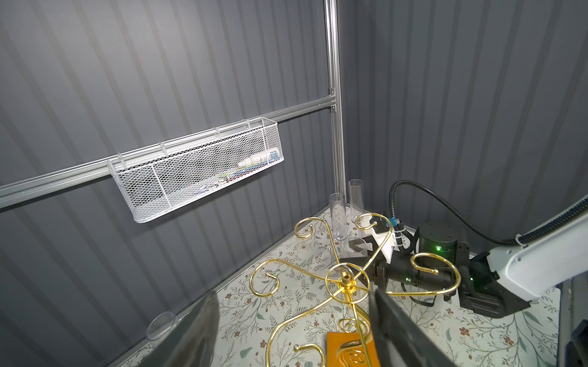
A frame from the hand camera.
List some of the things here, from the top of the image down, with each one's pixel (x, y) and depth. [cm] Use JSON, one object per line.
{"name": "white mesh basket", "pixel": [152, 189], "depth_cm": 42.5}
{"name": "clear glass cup", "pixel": [162, 326], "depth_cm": 35.1}

